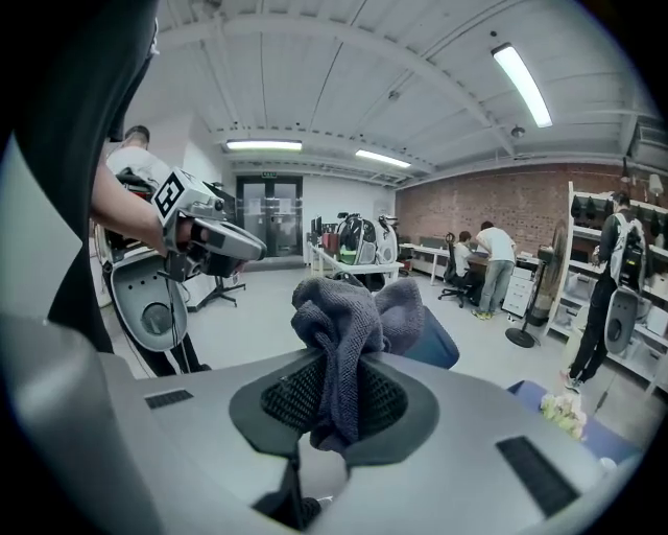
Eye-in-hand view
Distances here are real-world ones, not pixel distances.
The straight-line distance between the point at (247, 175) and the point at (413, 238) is 5.28m.
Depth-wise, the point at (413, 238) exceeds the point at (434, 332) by 3.96m.
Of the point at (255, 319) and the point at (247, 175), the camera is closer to the point at (255, 319).
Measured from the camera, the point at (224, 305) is 2.12m away.
